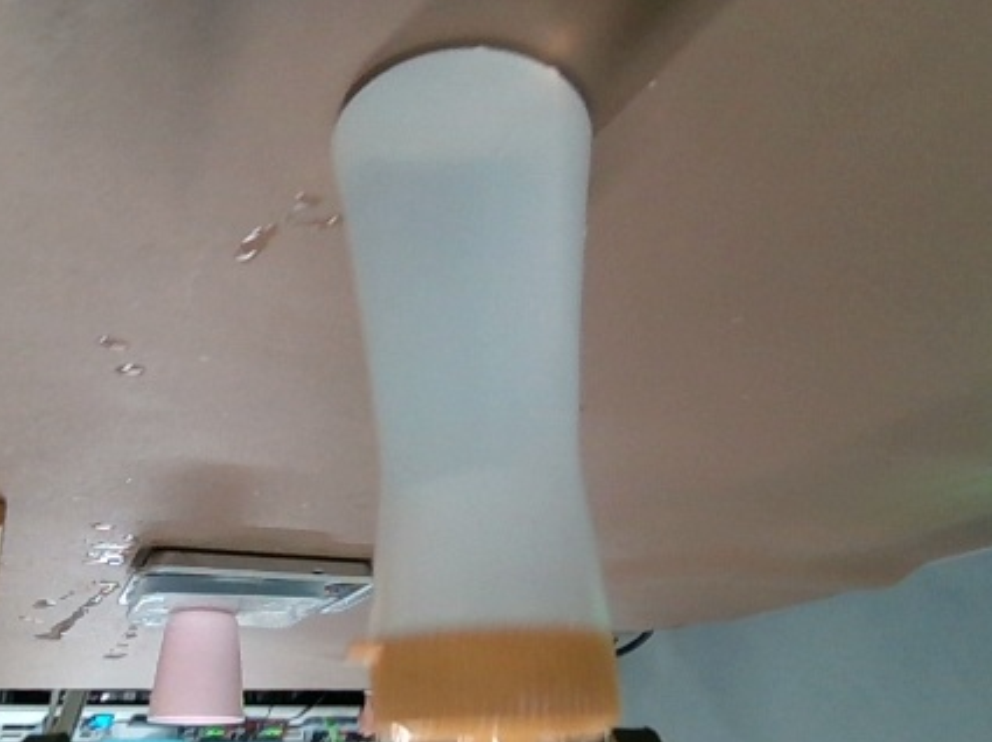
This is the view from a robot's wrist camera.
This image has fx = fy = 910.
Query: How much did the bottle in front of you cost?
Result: Can't tell from the photo
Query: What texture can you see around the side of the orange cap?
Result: Fine vertical ridges
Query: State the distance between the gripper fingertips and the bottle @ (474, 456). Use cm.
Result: roughly 6.3 cm
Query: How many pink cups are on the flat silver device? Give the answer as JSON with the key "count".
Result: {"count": 1}
